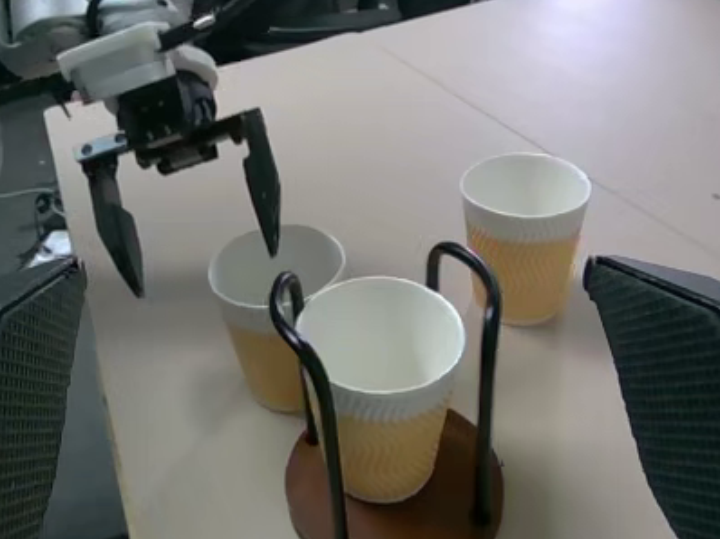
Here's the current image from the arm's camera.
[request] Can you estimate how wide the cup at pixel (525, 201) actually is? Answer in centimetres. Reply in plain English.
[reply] About 5.9 cm.
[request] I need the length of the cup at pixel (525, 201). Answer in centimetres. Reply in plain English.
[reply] 10.1 cm or so.
